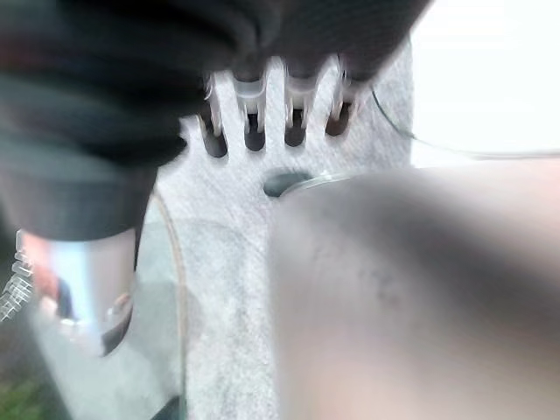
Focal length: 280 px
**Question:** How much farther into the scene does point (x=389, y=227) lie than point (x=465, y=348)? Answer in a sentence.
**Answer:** I'd say 4.7 cm.

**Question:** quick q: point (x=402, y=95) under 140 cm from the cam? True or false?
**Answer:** True

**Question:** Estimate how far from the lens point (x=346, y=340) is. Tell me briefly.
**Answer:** Around 11.7 cm.

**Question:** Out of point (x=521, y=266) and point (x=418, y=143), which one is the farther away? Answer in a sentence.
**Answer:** Point (x=418, y=143) is deeper.

